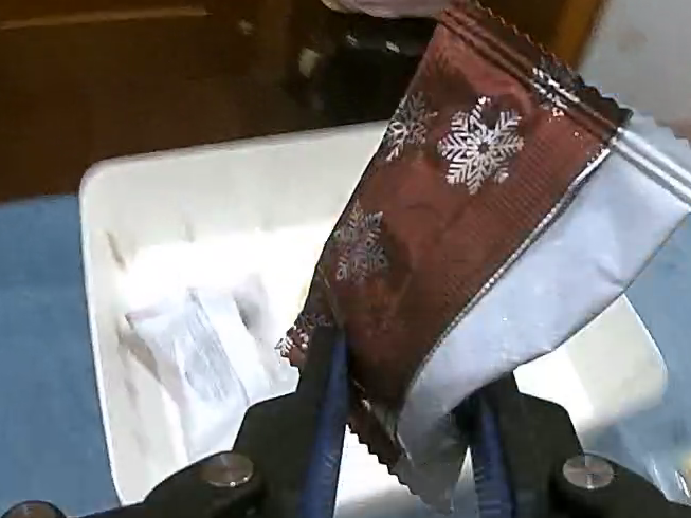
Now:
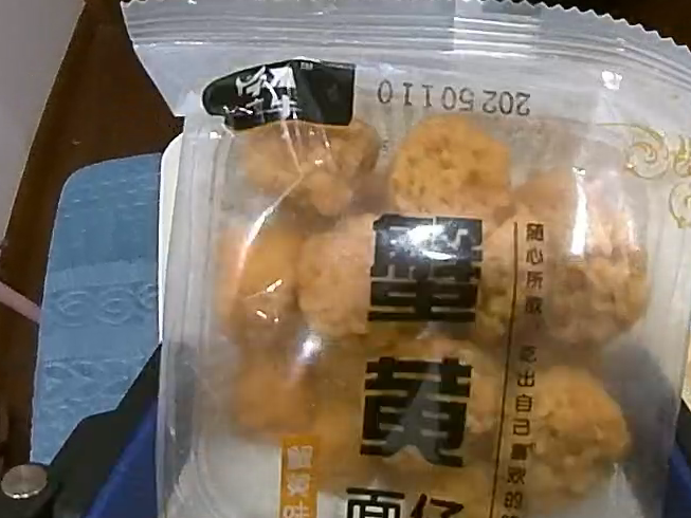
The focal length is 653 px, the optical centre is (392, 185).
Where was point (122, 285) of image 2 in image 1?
[33, 309]
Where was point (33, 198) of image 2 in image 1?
out of view
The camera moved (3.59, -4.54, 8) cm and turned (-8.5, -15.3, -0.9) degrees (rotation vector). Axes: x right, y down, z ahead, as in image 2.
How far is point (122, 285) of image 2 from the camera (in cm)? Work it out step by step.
Match in image 1: (33, 309)
Lens distortion: too large to triangulate
Depth by eye ≈ 39.7 cm
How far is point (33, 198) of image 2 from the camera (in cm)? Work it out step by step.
Match in image 1: out of view, so can't triangulate
Depth by eye ≈ 123.2 cm
